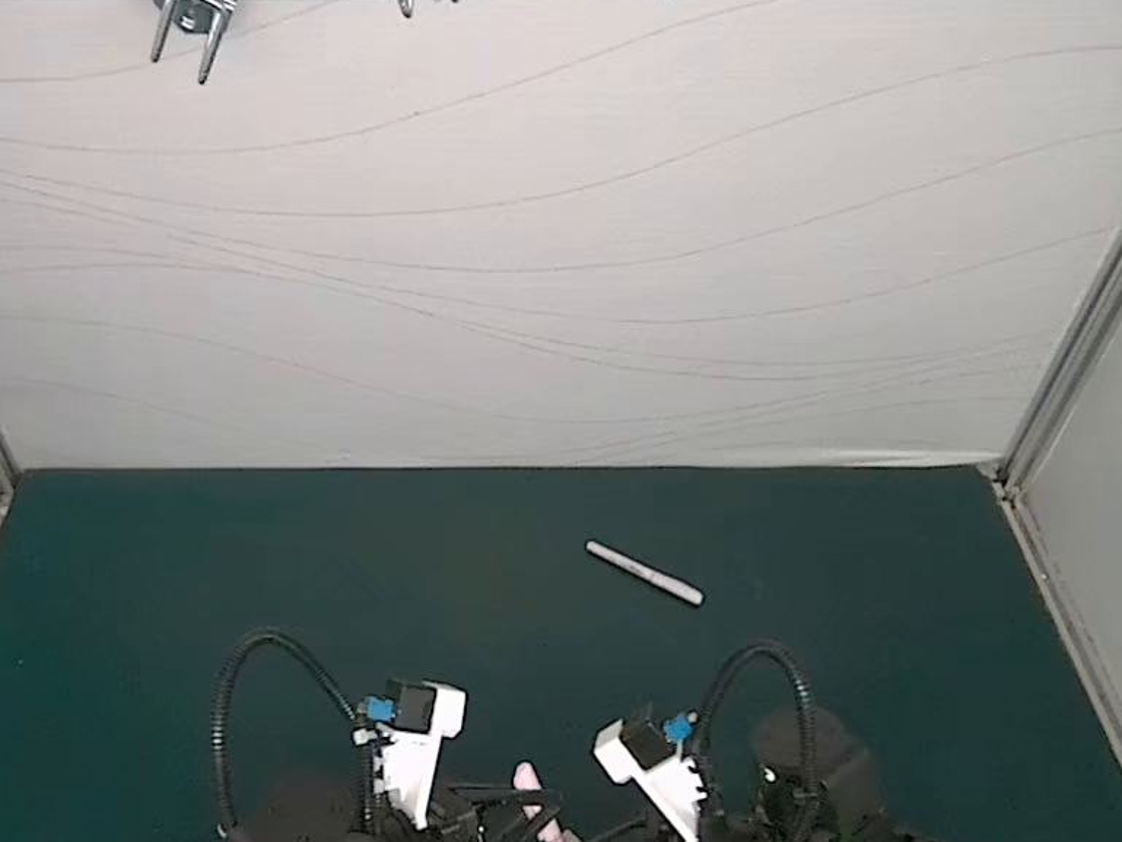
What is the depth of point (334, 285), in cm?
108.6
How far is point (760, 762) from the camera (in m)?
0.656
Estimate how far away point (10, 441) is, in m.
1.235
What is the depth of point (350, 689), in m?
0.687
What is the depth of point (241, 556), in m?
1.168
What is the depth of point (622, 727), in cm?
71.8
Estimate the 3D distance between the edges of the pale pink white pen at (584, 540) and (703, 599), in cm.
14.4
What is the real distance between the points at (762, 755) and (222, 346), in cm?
73.8
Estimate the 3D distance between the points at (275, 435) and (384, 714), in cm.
62.9
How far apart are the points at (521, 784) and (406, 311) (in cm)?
56.7
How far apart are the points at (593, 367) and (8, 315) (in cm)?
61.9
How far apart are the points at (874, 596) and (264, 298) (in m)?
0.708
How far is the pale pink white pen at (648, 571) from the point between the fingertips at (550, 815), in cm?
45.8
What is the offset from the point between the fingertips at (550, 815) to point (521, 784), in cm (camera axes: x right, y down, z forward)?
-2.1, -2.4, -1.0
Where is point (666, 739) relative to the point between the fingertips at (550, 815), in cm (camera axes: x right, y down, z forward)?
7.2, -6.1, -4.8
